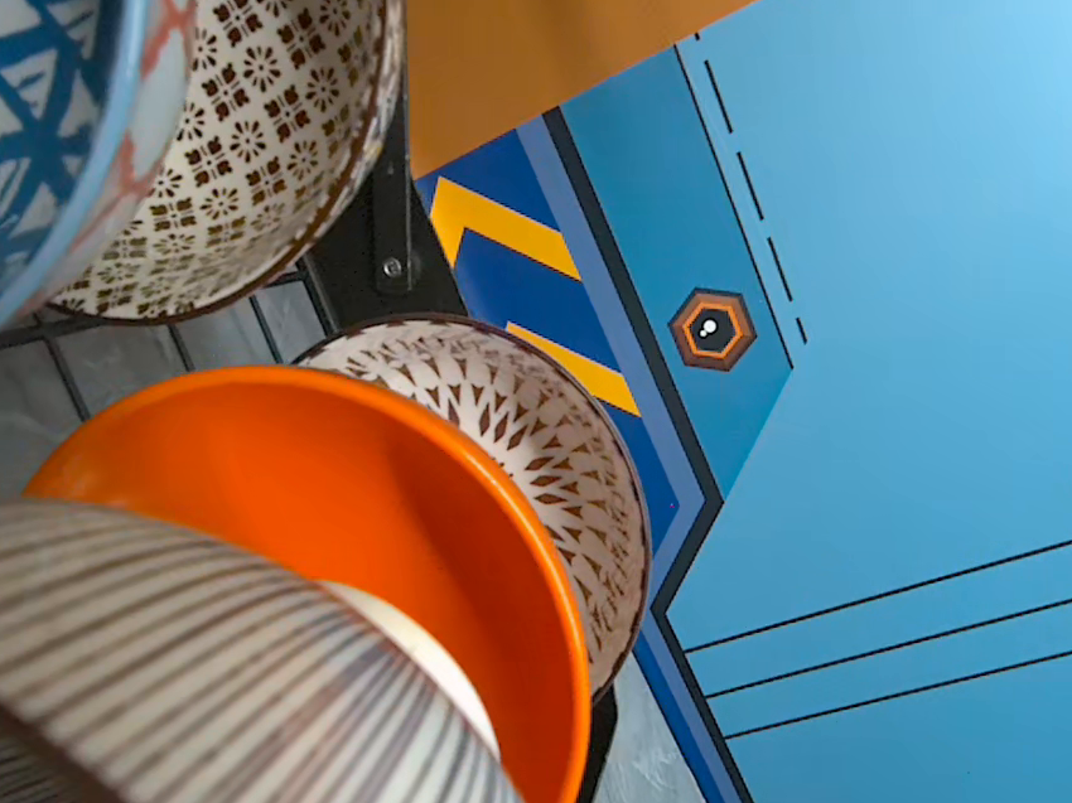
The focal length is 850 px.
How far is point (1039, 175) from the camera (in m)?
0.415
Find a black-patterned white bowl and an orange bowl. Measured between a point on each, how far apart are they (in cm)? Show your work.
Black-patterned white bowl: pixel (453, 363), depth: about 21.4 cm
Orange bowl: pixel (310, 436), depth: about 16.7 cm
Offset in the image plane: about 2.7 cm
Depth offset = 21.4 - 16.7 = 4.7 cm
Total distance = sqrt(offset in the image plane^2 + depth offset^2) = sqrt(2.7^2 + 4.7^2) = 5.4 cm
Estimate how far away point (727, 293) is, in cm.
46.3
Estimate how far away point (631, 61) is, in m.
0.424
